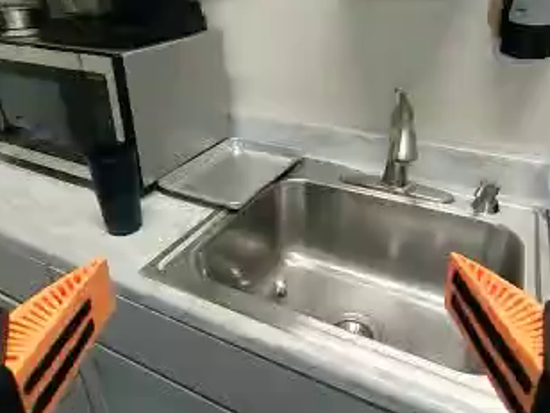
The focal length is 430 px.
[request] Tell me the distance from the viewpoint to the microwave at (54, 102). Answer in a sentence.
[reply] The microwave at (54, 102) lies at roughly 0.922 metres from the camera.
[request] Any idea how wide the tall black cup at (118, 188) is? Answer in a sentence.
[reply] The breadth of the tall black cup at (118, 188) is about 0.083 metres.
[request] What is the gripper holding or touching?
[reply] Nothing, it's empty.
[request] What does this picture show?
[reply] It shows a kitchen counter with a steel sink, a metal tray, a tall dark cup and a microwave, with two orange gripper fingers in front.
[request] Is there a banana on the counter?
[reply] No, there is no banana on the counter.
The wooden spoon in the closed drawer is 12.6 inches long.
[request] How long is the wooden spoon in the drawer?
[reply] 12.6 inches
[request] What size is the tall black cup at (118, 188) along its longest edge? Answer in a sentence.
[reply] Measured end to end, the tall black cup at (118, 188) is approximately 0.173 metres.
